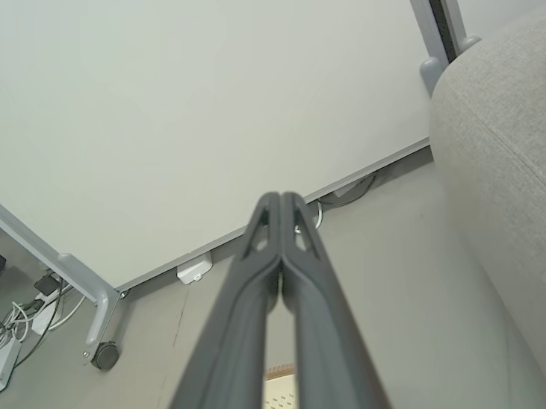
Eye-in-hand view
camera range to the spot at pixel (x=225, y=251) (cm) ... 100.8
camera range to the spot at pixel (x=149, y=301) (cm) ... 103.2
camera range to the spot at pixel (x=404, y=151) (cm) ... 78.8
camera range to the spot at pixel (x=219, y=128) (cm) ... 74.5
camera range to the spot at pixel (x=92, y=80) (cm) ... 68.1
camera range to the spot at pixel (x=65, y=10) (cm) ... 60.7
